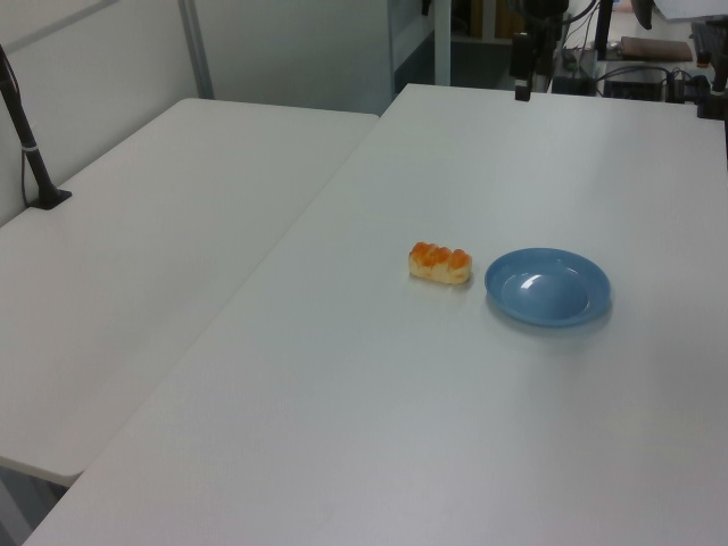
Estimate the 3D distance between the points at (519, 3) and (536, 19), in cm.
3.3
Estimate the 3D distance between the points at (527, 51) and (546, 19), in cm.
6.8
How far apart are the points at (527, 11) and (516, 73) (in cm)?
8.0
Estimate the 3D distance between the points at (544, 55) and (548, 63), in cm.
1.4
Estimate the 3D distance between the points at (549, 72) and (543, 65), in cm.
1.5
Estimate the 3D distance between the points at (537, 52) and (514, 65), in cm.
4.0
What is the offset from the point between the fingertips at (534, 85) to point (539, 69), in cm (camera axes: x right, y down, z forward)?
1.5, -3.2, 2.7
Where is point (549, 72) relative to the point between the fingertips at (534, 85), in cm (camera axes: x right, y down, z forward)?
2.9, -2.6, 2.0
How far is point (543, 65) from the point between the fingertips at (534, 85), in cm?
4.5
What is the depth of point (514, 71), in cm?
95.8
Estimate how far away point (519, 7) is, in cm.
94.4
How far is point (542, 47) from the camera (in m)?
0.960
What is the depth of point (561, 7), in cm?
92.9
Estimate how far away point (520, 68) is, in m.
0.958
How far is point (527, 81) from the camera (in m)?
0.976
